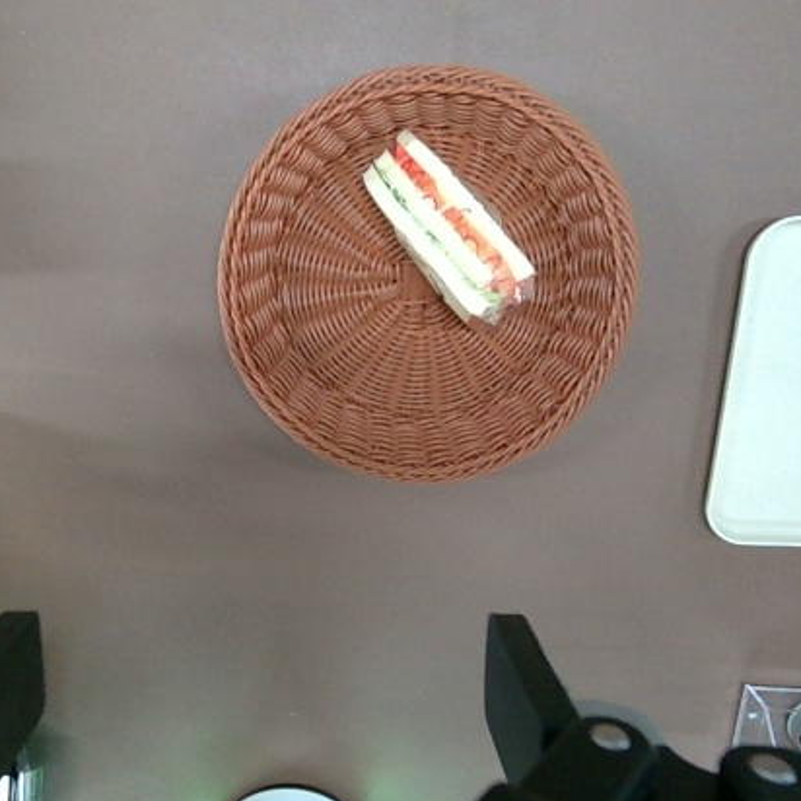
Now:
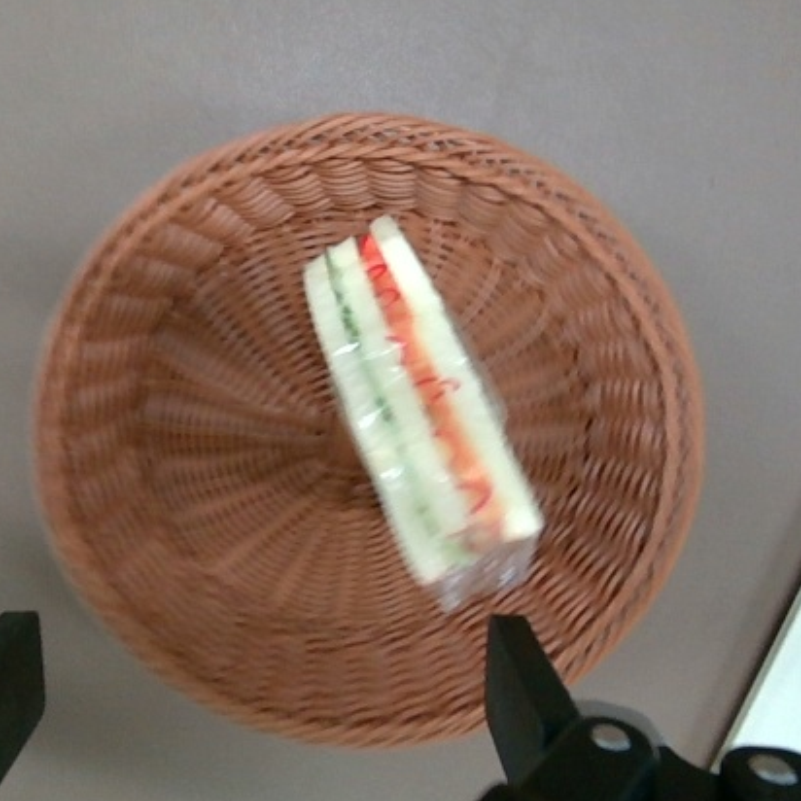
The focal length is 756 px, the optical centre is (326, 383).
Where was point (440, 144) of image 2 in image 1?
[426, 77]
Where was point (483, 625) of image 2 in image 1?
[531, 384]
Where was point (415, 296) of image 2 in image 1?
[433, 169]
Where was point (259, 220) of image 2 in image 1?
[327, 155]
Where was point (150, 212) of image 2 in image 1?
[266, 162]
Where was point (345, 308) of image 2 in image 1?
[393, 190]
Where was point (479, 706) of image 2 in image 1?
[539, 427]
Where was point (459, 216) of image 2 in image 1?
[449, 121]
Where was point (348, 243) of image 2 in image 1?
[385, 154]
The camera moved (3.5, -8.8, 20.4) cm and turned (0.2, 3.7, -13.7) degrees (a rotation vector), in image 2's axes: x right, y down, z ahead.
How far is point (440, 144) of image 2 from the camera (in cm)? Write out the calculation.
Same point in image 1: (426, 77)
Lens distortion: small
With the camera's turn undone = (426, 77) rotated by (-0.2, -3.7, 13.7) degrees = (445, 109)
Disparity in y = 109 − 144 = -35 px
Pixels from centre = 109 − 383 = -274 px
Depth = (focal length × move down − pixels from centre × move ahead) ÷ disparity = (756 × (-8.8) − (-274) × 20.4) ÷ (-35) = (-6652.8 − (-5589.6)) ÷ (-35) = -1063.2 ÷ (-35) = 30.4 cm
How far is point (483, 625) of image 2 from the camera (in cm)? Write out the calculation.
Same point in image 1: (531, 384)
Lens distortion: small
With the camera's turn undone = (531, 384) rotated by (-0.2, -3.7, 13.7) degrees = (474, 429)
Disparity in y = 429 − 625 = -196 px
Pixels from centre = 429 − 383 = 46 px
Depth = (focal length × move down − pixels from centre × move ahead) ÷ disparity = (756 × (-8.8) − 46 × 20.4) ÷ (-196) = (-6652.8 − 938.4) ÷ (-196) = -7591.2 ÷ (-196) = 38.7 cm
